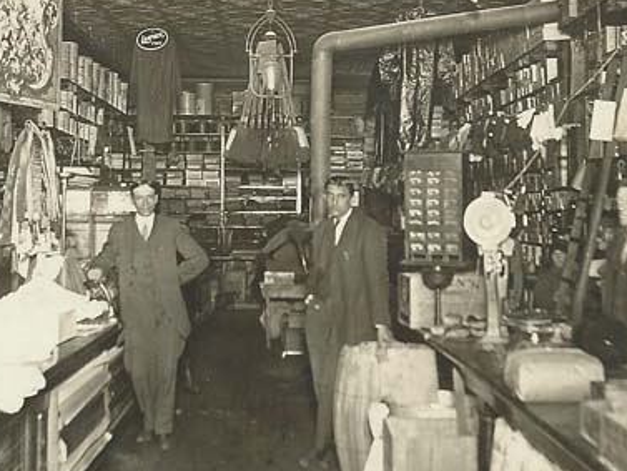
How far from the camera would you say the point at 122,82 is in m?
10.3

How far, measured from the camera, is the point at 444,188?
616cm

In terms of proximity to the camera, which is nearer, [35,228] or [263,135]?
[35,228]

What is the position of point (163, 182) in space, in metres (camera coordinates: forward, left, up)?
(11.91, 2.10, 0.75)

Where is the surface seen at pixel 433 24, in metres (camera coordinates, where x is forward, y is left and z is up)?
(6.80, -0.95, 1.67)

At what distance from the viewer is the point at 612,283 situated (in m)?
4.02

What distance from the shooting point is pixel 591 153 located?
19.1 feet

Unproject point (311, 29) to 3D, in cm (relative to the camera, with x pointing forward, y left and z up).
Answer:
(860, 2, 208)

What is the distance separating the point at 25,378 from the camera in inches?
96.9

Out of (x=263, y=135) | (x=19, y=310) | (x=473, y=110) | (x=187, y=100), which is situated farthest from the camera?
(x=187, y=100)

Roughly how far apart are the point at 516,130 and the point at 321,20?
2.52m

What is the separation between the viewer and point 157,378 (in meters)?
4.95

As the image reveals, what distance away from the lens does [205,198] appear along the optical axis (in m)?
11.9

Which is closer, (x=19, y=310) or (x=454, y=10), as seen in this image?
(x=19, y=310)

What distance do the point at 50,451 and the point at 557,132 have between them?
3651mm

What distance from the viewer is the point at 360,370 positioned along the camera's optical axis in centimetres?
384

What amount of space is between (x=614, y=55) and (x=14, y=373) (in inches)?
157

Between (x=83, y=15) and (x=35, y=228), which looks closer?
(x=35, y=228)

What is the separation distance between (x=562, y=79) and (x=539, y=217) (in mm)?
1204

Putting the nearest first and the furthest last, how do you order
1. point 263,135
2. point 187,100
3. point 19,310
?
1. point 19,310
2. point 263,135
3. point 187,100

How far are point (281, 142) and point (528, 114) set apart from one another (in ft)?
8.06

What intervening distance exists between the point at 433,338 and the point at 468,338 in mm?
239

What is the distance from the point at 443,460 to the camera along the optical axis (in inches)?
116
